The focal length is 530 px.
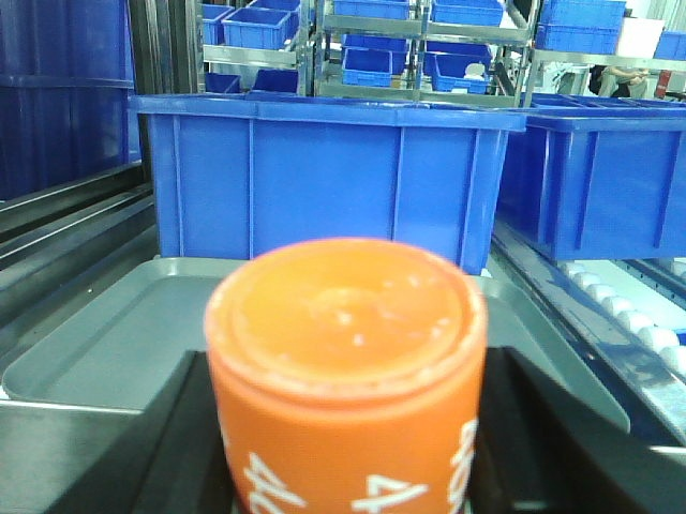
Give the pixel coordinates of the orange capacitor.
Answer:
[345, 364]

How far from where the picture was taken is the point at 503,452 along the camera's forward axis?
80 mm

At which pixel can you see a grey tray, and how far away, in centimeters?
(97, 353), 36.8 centimeters

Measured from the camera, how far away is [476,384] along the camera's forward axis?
0.260ft

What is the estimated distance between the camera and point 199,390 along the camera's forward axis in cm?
9.6

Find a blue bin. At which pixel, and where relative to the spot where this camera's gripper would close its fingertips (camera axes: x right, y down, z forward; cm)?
[322,176], offset (-2.0, -8.9, 36.9)

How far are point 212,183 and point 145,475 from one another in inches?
17.18

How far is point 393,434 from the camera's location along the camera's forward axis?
67mm

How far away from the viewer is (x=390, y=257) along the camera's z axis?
96 millimetres

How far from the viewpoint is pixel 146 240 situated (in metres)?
0.634

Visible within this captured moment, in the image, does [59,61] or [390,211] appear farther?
[59,61]

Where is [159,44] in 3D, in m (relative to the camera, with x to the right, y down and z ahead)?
(-0.374, -0.397, 1.087)

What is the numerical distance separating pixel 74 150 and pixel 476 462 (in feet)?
3.017

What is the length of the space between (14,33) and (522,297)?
2.346 feet

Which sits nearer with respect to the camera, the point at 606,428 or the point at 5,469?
the point at 606,428

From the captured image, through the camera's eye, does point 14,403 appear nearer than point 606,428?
No

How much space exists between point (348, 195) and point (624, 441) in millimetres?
429

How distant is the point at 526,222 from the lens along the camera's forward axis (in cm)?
69.0

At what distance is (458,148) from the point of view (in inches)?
18.88

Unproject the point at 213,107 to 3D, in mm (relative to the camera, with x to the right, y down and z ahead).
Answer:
(-112, -115, 462)
